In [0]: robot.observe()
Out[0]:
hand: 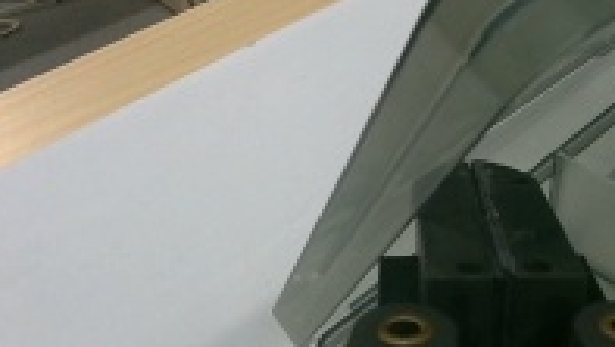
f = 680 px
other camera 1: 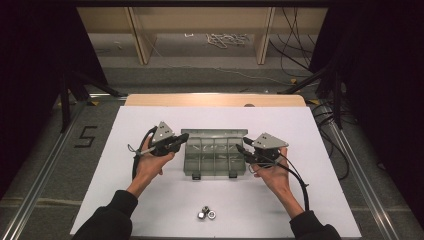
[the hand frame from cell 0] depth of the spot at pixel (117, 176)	29.4 cm
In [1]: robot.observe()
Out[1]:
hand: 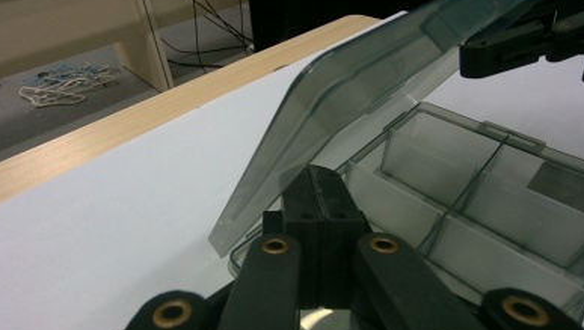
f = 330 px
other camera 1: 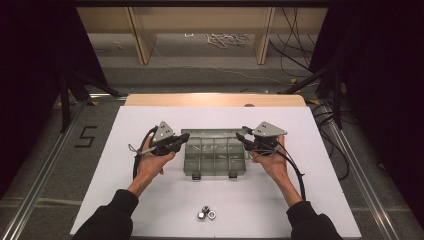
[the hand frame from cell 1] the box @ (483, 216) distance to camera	21.4 cm
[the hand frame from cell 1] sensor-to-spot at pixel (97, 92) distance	172.3 cm
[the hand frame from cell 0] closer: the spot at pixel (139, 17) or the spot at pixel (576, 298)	The spot at pixel (576, 298)
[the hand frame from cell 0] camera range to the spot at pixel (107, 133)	31.8 cm
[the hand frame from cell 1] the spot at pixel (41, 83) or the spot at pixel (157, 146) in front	The spot at pixel (157, 146)
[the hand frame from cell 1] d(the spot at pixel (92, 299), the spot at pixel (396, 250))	18.9 cm
